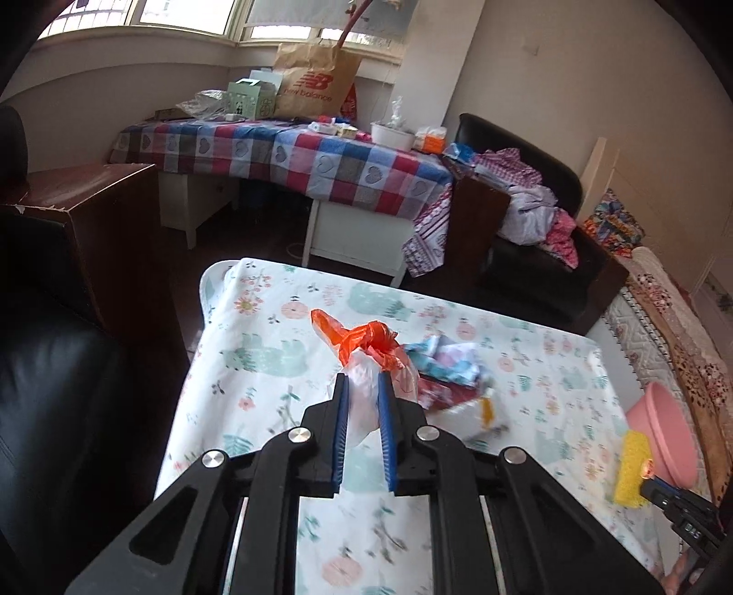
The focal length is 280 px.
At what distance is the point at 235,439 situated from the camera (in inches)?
6.05

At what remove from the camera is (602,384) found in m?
0.290

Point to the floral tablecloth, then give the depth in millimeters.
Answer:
(257, 366), 199 millimeters

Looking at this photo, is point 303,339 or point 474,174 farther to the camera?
point 474,174

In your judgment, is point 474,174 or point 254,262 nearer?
point 254,262

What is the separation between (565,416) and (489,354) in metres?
0.120

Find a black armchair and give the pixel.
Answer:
(60, 389)

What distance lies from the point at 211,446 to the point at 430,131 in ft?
4.274

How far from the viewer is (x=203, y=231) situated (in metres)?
1.117

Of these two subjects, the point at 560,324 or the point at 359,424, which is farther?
the point at 560,324

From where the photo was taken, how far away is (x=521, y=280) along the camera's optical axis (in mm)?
888

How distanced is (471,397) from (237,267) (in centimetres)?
24.6

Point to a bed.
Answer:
(678, 330)

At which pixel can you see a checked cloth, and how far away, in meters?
(284, 156), 0.746 meters

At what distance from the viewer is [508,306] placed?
0.982 meters

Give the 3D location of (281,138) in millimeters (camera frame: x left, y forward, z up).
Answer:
(249, 714, 520)

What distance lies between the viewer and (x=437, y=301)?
30.1 cm

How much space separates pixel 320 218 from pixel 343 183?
17.9 centimetres

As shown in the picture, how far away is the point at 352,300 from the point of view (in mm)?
273

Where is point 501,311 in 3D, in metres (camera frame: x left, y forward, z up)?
(-0.527, 0.997, -0.004)

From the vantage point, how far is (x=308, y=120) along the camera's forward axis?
910 mm
